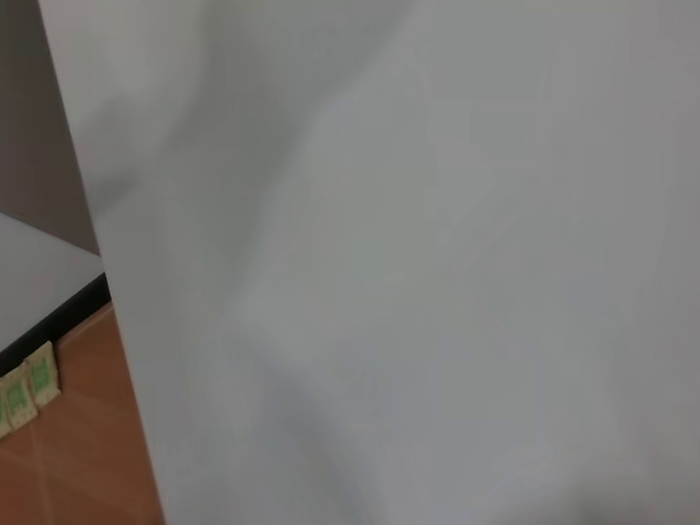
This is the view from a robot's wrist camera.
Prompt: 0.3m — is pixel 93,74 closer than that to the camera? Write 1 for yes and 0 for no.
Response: 0

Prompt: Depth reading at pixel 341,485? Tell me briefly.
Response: Somewhere near 0.299m.

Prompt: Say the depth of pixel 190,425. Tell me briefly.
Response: Estimated at 0.343m.

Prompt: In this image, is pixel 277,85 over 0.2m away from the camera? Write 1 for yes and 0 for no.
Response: 1

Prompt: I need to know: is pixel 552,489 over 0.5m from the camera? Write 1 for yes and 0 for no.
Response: 0

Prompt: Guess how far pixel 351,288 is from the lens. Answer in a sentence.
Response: Pixel 351,288 sits about 0.324m away.

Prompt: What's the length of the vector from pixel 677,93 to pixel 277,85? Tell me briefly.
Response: Straight line: 0.179m.

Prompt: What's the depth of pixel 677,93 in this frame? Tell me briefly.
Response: Depth: 0.281m.

